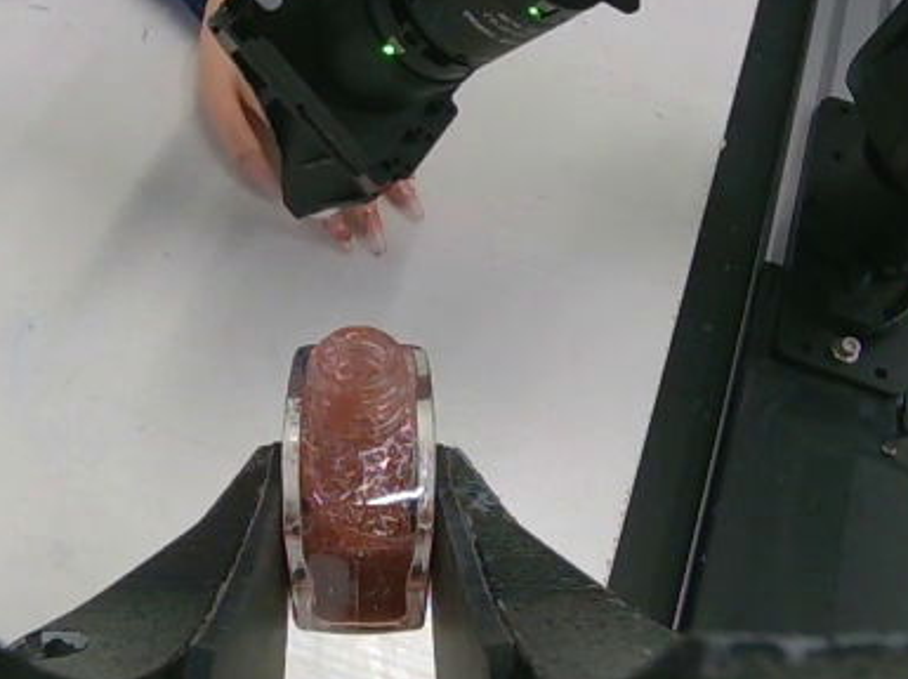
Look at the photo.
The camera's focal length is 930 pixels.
For the black base rail seen at (817, 394), the stationary target, which direction must the small reddish-pink bottle seen at (359, 465) be moved horizontally in the image? Answer: right
i need to know: does the black base rail seen at (817, 394) go farther from the camera or closer to the camera when it's moved to the small reddish-pink bottle seen at (359, 465)? Answer: closer
Is the small reddish-pink bottle seen at (359, 465) more than 0.037 meters wide? Answer: No.
